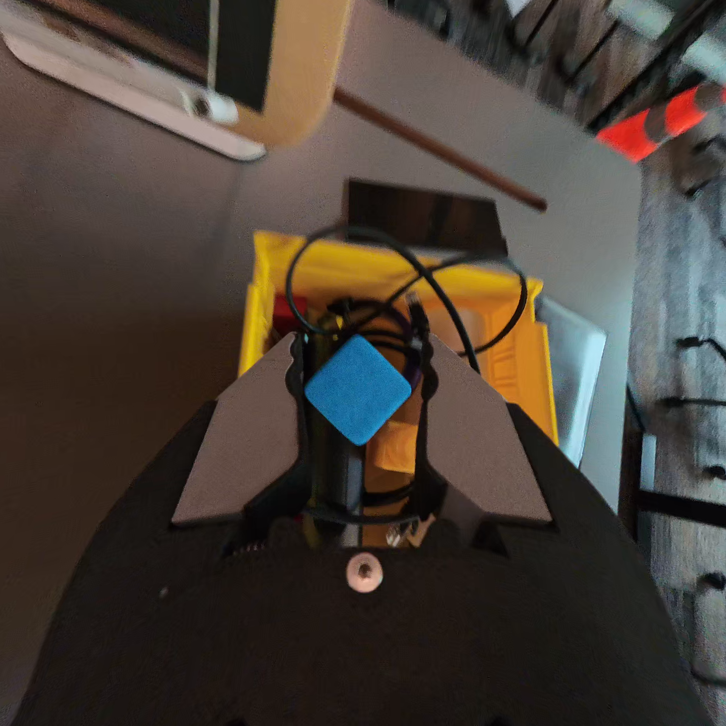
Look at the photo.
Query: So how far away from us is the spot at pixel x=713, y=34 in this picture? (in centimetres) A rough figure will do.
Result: Roughly 42 centimetres
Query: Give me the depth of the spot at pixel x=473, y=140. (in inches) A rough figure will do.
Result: Roughly 15 inches
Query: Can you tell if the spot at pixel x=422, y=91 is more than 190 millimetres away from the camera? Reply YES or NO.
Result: YES
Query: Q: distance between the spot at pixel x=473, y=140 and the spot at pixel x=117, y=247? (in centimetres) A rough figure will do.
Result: Roughly 41 centimetres
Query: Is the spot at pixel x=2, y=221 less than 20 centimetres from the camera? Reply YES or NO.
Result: NO
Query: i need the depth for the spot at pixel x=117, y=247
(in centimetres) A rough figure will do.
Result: Roughly 26 centimetres
